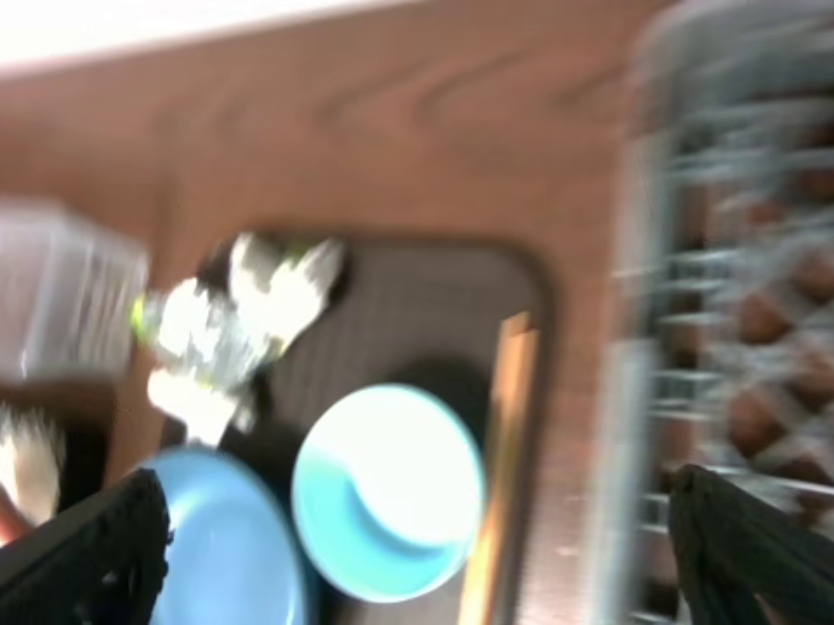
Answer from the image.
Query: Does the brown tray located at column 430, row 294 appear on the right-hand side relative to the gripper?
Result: yes
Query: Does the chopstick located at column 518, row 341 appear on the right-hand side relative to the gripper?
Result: yes
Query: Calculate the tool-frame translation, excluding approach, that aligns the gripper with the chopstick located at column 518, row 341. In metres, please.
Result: The alignment correction needed for the chopstick located at column 518, row 341 in the gripper frame is 0.069 m to the right and 0.094 m down.
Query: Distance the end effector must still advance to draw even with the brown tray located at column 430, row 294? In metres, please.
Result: Around 0.292 m to go.
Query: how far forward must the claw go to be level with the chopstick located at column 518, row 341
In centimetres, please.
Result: I'd say 24.4 cm.
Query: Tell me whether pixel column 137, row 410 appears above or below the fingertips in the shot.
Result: In the shot, pixel column 137, row 410 is above the fingertips.
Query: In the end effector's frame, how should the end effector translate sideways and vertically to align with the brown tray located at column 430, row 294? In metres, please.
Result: The gripper should go 0.014 m to the right and 0.083 m down.
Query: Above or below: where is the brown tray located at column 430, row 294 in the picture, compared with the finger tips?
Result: The brown tray located at column 430, row 294 appears above the finger tips in the picture.
